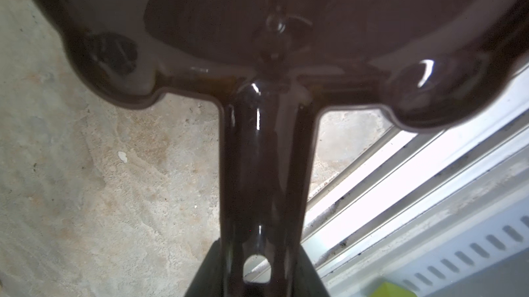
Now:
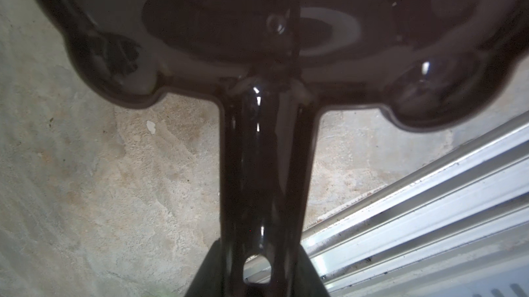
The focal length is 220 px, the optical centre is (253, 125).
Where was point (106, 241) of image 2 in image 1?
[105, 269]
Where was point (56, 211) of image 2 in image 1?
[54, 248]
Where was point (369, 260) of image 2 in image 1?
[344, 244]
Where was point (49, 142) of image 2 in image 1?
[37, 185]
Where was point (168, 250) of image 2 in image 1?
[162, 268]
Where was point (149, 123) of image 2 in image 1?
[121, 153]
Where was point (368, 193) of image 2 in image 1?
[324, 183]
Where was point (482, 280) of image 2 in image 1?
[443, 245]
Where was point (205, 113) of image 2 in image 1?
[167, 136]
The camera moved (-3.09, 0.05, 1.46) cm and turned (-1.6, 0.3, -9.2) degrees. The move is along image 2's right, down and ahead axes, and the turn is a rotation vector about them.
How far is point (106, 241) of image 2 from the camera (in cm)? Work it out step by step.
Match in image 1: (105, 269)
Lens distortion: small, but non-square pixels can throw off triangulation
Depth by eye ≈ 21.8 cm
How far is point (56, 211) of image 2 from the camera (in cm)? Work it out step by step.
Match in image 1: (54, 248)
Lens distortion: small, but non-square pixels can throw off triangulation
Depth by eye ≈ 21.3 cm
